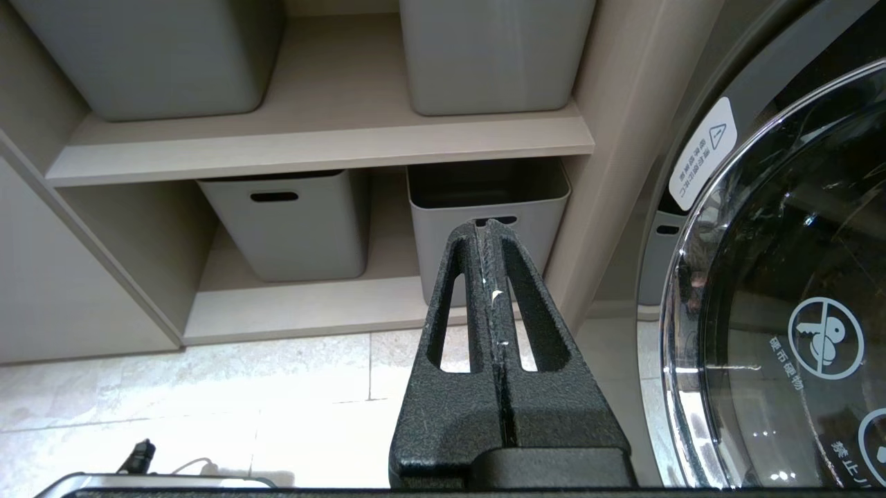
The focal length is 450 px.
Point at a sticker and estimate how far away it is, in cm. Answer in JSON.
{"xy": [711, 142], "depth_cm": 34.2}
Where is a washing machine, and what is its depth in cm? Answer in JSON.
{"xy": [761, 288], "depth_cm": 37.4}
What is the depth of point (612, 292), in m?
0.54
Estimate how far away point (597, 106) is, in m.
0.56
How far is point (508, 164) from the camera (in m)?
0.92
